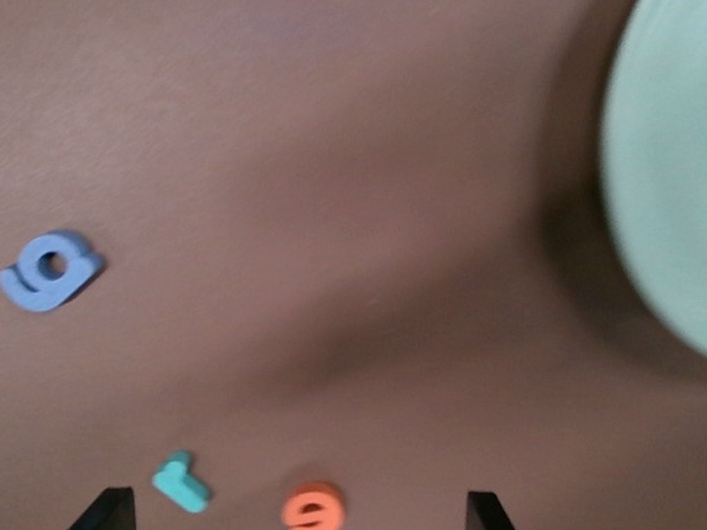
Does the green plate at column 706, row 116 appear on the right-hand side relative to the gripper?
Yes

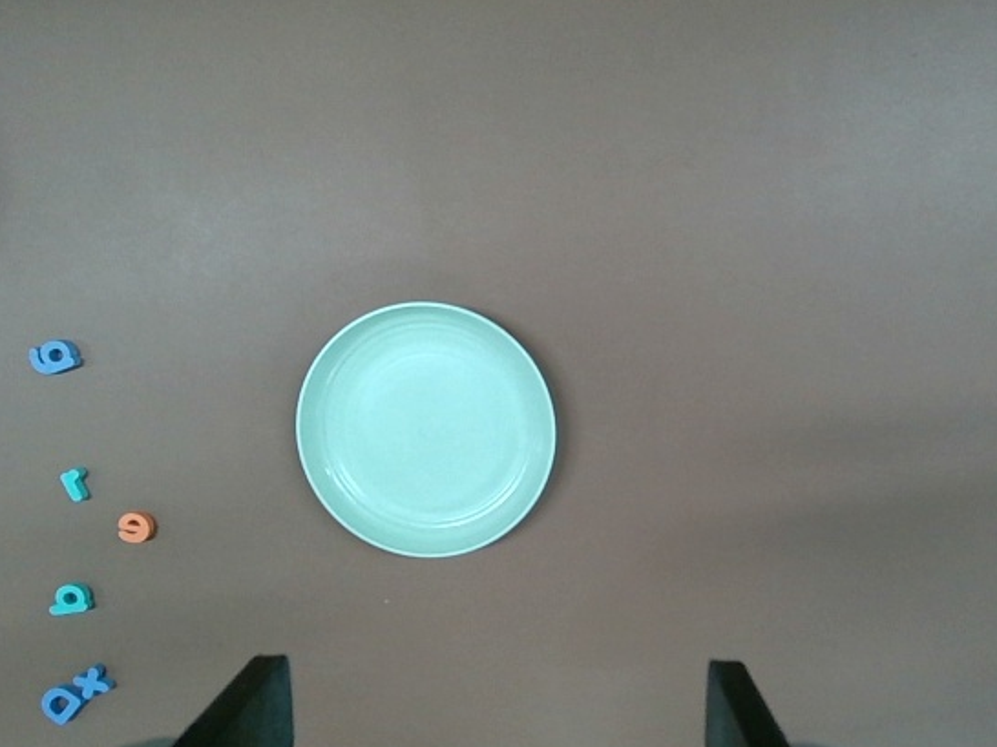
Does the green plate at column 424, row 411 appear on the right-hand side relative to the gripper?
No

